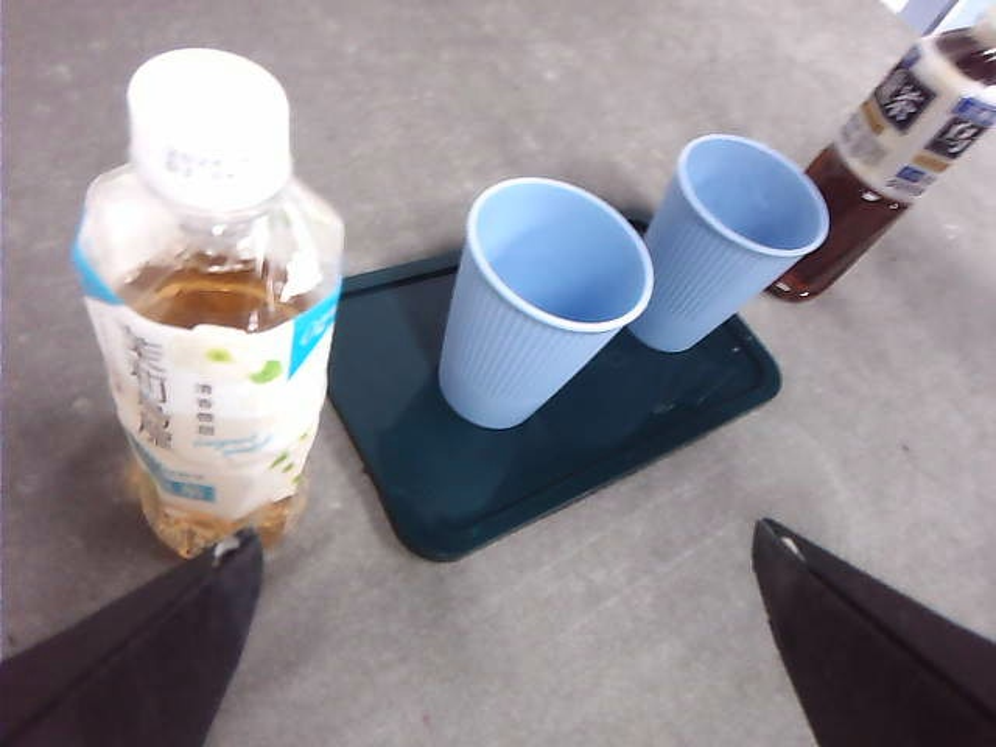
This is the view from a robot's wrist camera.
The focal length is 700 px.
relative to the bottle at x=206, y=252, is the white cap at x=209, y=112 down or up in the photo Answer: Up
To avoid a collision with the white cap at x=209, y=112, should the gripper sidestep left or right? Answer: Right
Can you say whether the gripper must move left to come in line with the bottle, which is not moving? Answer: Yes
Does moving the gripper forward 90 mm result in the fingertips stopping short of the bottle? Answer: No
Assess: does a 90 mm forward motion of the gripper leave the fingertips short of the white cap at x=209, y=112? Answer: No
